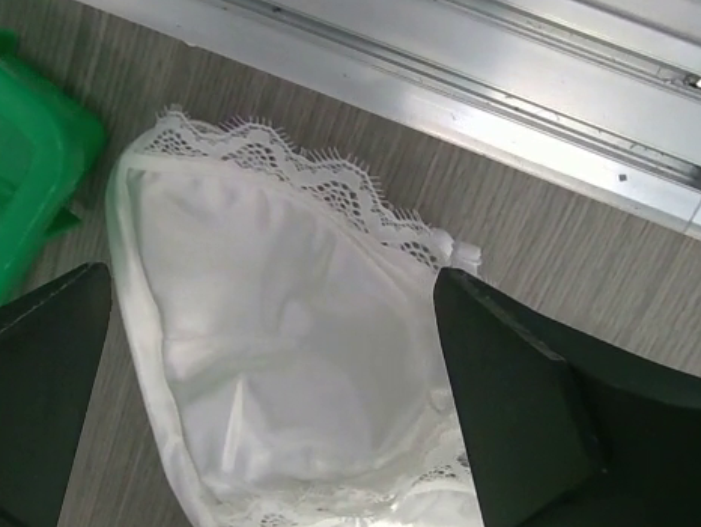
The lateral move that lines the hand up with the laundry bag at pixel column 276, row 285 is 0.1 cm to the right.
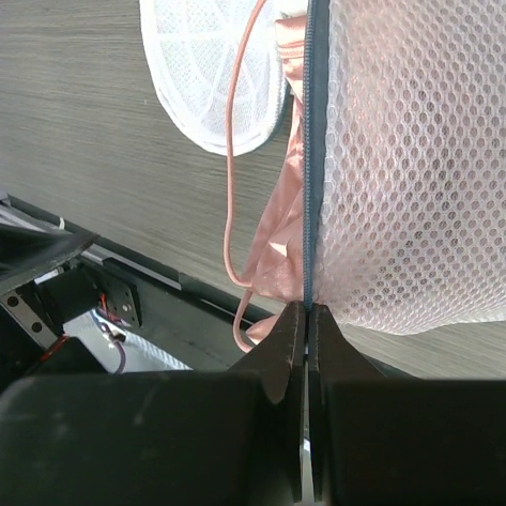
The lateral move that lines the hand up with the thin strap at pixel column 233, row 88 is 5.5 cm to the left.
